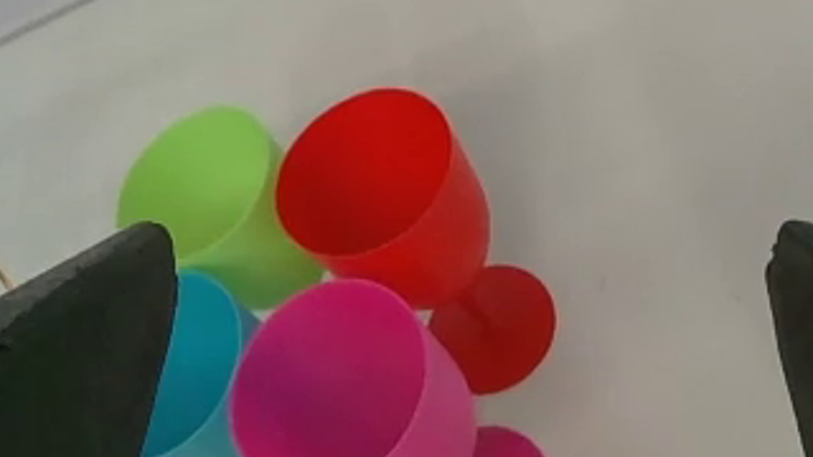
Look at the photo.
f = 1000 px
From the viewpoint of the camera, is the red cup at <379, 191> to the right or left of the green cup at <204, 178>?
Answer:
right
Would the fingertips stop short of being level with the red cup at <379, 191> if the gripper moved 10 cm the way it points?
Answer:
yes
